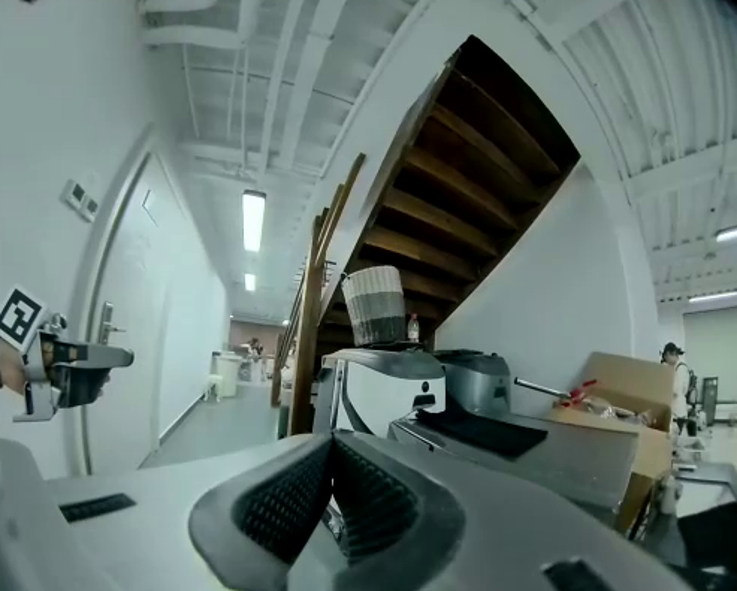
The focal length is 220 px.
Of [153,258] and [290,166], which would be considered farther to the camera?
[290,166]

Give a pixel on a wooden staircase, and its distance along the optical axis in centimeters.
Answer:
(456,186), 136.9 centimeters

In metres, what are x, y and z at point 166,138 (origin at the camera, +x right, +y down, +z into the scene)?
(-1.201, -1.032, 0.936)

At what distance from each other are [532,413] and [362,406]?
4.336 feet

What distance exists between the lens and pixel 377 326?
123.5 centimetres

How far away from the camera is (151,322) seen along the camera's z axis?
119.9 centimetres

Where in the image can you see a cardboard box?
(628, 385)

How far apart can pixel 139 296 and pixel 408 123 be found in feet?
6.24

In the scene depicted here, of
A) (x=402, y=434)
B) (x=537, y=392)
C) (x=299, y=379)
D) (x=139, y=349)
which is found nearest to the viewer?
(x=402, y=434)

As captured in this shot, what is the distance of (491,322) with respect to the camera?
74.91 inches

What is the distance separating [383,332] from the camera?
48.34 inches

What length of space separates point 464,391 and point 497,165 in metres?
1.49

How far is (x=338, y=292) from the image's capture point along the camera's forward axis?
1.73 metres

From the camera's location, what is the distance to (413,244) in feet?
5.53

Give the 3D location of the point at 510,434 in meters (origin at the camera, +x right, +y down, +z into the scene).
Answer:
(0.401, 0.365, 0.507)

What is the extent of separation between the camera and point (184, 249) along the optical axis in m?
1.71

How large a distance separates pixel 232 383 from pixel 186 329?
2.00 metres

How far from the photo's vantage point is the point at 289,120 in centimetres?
113.0

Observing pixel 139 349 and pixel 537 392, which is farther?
pixel 537 392
